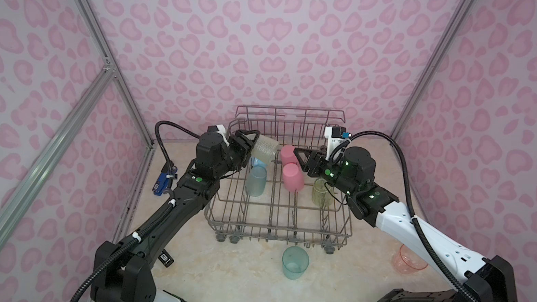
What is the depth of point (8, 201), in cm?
56.4
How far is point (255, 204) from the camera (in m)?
0.981
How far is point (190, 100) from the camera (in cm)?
109.5
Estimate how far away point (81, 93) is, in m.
0.809
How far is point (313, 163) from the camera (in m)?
0.663
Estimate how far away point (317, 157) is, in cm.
65.8
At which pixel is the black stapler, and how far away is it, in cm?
(165, 258), 84.3 cm
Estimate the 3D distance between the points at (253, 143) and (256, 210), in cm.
38.6
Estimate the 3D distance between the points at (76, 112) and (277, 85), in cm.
70.3
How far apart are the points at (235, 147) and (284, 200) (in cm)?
39.7
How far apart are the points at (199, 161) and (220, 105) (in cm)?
57.1
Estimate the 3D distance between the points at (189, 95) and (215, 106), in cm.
11.9
